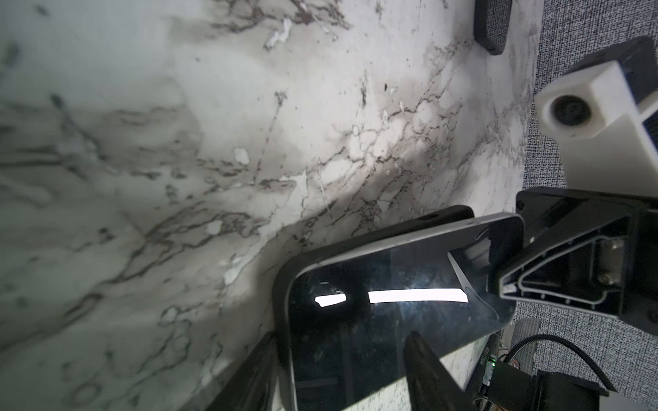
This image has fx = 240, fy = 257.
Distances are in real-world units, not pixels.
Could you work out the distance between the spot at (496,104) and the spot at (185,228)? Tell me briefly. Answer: Roughly 34.7 centimeters.
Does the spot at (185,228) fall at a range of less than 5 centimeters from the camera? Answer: No.
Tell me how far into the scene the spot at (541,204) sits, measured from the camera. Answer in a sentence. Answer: The depth is 16.2 centimeters.
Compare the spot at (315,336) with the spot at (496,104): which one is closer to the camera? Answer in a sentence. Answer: The spot at (315,336) sits closer.
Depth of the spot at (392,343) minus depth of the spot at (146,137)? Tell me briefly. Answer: by 4.6 centimeters
